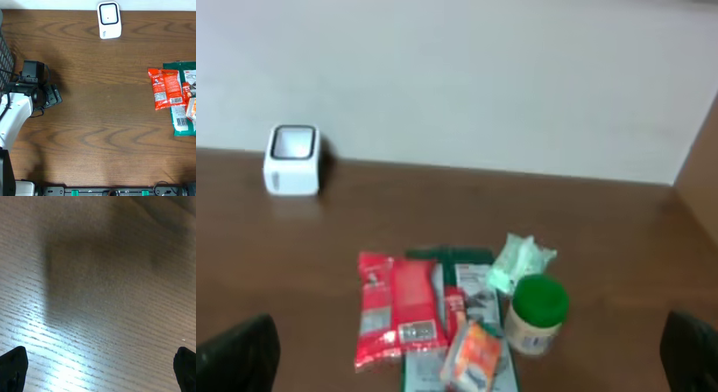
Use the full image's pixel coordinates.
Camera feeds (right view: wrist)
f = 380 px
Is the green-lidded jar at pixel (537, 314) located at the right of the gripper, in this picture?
Yes.
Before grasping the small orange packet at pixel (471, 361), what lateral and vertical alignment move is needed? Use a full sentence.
The sideways and vertical offset from the gripper's axis to the small orange packet at pixel (471, 361) is 0.005 m to the right and 0.256 m down.
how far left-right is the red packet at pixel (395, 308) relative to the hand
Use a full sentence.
Seen from the wrist camera, the red packet at pixel (395, 308) is offset from the fingertips by 0.090 m to the left.
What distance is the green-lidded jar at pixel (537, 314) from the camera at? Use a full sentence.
Relative to the camera, the green-lidded jar at pixel (537, 314) sits at a depth of 0.446 m.
